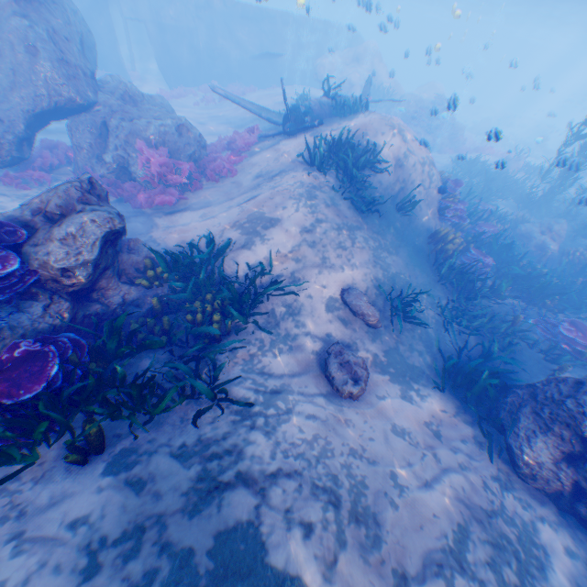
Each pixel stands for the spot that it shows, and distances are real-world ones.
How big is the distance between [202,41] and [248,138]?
20.1 metres

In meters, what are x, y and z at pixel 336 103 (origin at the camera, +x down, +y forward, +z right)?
(-8.47, 13.06, 1.90)

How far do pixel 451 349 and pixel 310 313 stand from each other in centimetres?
418

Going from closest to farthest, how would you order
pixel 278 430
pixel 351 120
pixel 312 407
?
pixel 278 430 → pixel 312 407 → pixel 351 120

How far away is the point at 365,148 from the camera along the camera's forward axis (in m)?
10.5

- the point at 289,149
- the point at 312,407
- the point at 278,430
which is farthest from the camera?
the point at 289,149

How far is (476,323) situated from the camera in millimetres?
8555

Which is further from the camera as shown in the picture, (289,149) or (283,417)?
(289,149)

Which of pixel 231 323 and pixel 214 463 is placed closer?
pixel 214 463

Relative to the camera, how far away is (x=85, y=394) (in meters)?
4.00

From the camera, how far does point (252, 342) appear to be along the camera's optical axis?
261 inches

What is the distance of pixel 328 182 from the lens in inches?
389

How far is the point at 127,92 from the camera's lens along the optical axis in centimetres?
1255

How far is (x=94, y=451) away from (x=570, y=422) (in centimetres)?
762

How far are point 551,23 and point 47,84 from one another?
212 feet

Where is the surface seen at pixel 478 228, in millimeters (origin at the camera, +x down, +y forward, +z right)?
(-2780, 12617, 7945)

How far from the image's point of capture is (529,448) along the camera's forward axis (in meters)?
5.45

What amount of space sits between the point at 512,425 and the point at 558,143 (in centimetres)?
5029

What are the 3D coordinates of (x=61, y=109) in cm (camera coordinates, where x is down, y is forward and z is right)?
(-659, 1052, -830)

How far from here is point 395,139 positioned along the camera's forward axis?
35.9 ft

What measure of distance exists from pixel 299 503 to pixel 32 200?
7192 millimetres

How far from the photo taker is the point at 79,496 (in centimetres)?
346

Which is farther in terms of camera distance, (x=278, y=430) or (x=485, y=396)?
(x=485, y=396)
